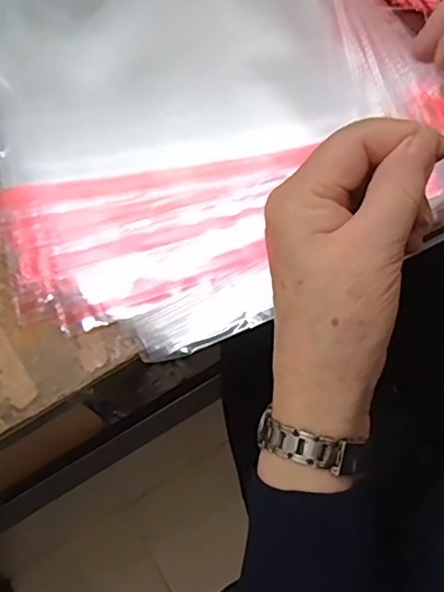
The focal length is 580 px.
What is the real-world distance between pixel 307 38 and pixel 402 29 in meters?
0.061

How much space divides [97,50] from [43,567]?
3.176 ft

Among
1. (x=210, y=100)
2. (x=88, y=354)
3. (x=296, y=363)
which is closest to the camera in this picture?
(x=296, y=363)

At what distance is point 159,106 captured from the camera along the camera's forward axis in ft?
1.216

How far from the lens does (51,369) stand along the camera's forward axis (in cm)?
33.1

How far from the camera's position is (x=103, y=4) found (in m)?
0.408

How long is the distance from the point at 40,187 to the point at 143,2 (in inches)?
5.85

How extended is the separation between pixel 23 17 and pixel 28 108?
69 mm

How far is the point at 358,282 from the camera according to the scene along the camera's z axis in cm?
21.6

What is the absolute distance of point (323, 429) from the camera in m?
0.225

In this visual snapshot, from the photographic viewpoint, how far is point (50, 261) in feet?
1.105

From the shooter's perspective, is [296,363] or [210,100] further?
[210,100]

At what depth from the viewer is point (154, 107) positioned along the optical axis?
37.1cm

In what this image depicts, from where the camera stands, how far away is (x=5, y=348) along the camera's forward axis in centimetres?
34.1

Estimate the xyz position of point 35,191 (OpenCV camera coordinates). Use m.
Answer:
(-0.098, -0.056, 0.352)

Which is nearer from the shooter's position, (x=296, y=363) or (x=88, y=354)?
(x=296, y=363)

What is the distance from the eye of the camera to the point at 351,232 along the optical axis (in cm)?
22.2

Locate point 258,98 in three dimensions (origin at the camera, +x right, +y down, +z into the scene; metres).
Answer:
(0.026, -0.117, 0.358)

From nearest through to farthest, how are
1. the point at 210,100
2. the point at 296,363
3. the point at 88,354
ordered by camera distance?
the point at 296,363, the point at 88,354, the point at 210,100

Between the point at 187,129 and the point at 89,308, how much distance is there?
0.122 m

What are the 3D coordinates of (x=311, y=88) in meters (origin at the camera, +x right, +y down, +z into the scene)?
(0.057, -0.123, 0.351)
